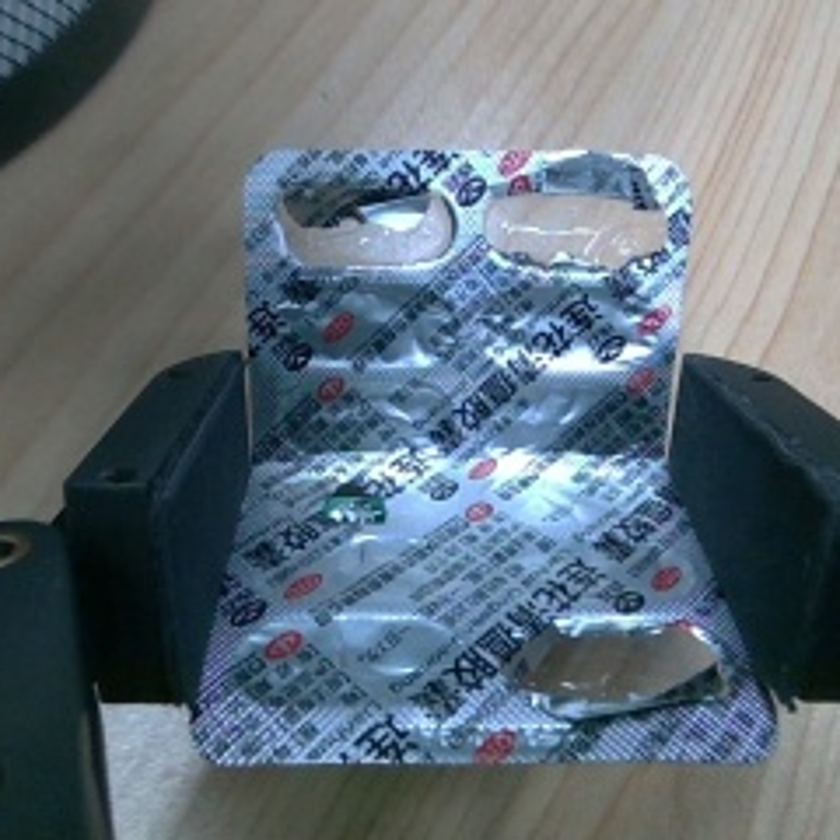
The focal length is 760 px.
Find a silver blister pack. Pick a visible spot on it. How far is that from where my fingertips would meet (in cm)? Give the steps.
Where the fingertips would meet: at (480, 433), depth ≈ 11.2 cm
Silver blister pack: at (470, 610), depth ≈ 7.6 cm
Forward = object depth - fingertip depth = 7.6 - 11.2 = -3.6 cm
Right of the fingertips ≈ -0.4 cm
Down from the fingertips ≈ 1.7 cm
Distance = √(forward² + right² + down²) = √((-3.6)² + (-0.4)² + 1.7²) = 4.0 cm
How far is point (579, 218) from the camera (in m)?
0.09
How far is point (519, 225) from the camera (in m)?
0.09
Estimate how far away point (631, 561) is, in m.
0.08
